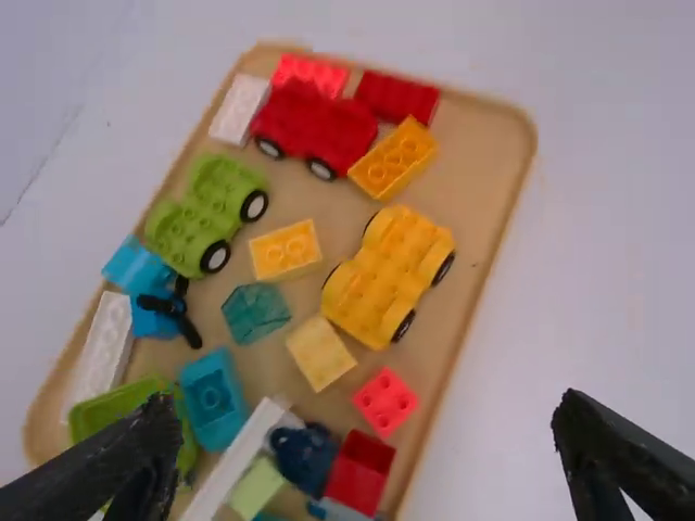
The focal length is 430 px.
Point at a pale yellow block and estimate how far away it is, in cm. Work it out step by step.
Location: (262, 482)
Edges: (243, 477), (268, 500)
Size in pixels = sqrt((268 - 243)^2 + (500 - 477)^2) = 34 px
True size: about 2.0 cm
Distance = focal length * true size / size in pixels = 430 * 2.0 / 34 = 25.3 cm
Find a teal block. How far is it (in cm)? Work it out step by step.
Location: (254, 309)
Edges: (227, 323), (281, 296)
Size in pixels = sqrt((281 - 227)^2 + (323 - 296)^2) = 60 px
True size: about 4.2 cm
Distance = focal length * true size / size in pixels = 430 * 4.2 / 60 = 30.1 cm
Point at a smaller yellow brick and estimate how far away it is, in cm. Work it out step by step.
Location: (317, 347)
Edges: (301, 325), (337, 379)
Size in pixels = sqrt((337 - 301)^2 + (379 - 325)^2) = 65 px
True size: about 4.4 cm
Distance = focal length * true size / size in pixels = 430 * 4.4 / 65 = 29.1 cm
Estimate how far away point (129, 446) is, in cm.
7.4
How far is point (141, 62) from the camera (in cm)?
40.2
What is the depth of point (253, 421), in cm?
25.5
